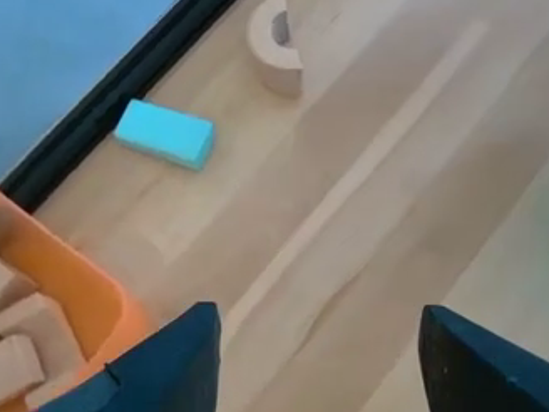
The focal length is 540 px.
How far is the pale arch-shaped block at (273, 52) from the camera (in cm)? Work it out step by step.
True size ≈ 6.4 cm
Edge pixels: (261, 2), (285, 96)
Size in pixels = √((285 - 261)² + (96 - 2)²) = 97 px
Depth = focal length · true size / size in pixels = 540 · 6.4 / 97 = 35.6 cm
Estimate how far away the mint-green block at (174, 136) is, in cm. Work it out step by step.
True size ≈ 6.4 cm
Edge pixels: (120, 118), (211, 148)
Size in pixels = √((211 - 120)² + (148 - 118)²) = 96 px
Depth = focal length · true size / size in pixels = 540 · 6.4 / 96 = 36.0 cm
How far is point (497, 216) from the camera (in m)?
0.33
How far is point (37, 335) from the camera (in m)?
0.31
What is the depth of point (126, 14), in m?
1.39
